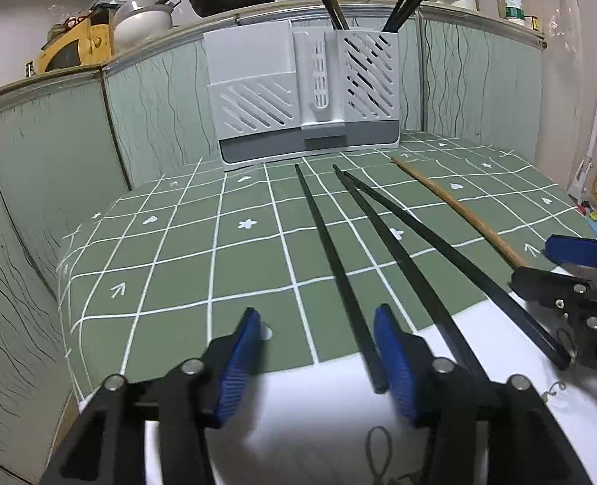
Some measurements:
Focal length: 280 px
farthest of the spot at x=152, y=198 and the green checked tablecloth @ x=173, y=256: spot at x=152, y=198
depth order the spot at x=323, y=110 vs the spot at x=212, y=28 - farther: spot at x=212, y=28
greater camera distance (the spot at x=189, y=374, the spot at x=270, y=167): spot at x=270, y=167
spatial distance the green checked tablecloth @ x=173, y=256 to the spot at x=189, y=374 (millimeters): 134
